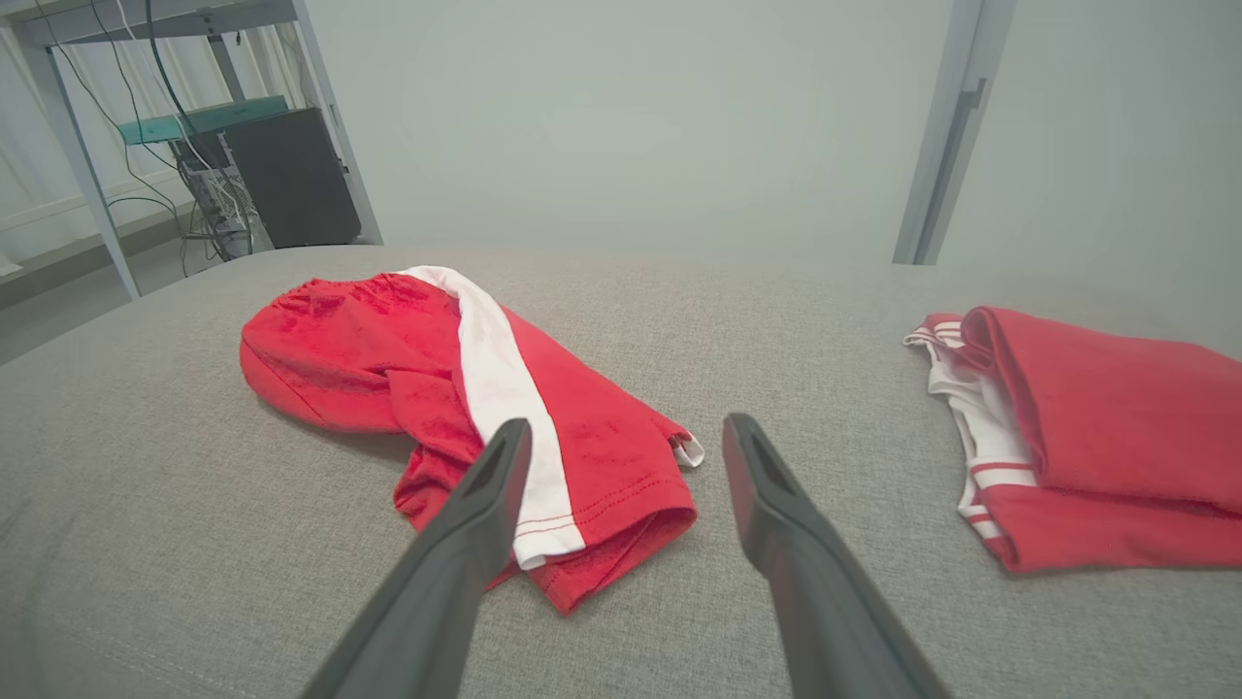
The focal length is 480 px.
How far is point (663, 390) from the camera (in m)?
0.295
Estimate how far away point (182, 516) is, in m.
0.256
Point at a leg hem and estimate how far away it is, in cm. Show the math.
Position in the image: (621, 543)
Edge pixels: (543, 590), (686, 488)
Span in the image = sqrt((686 - 543)^2 + (590 - 488)^2) = 176 px
Real span ≈ 7.1 cm
Distance = focal length * real span / span in the image = 480 * 7.1 / 176 = 19.4 cm
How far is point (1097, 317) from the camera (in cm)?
36.5
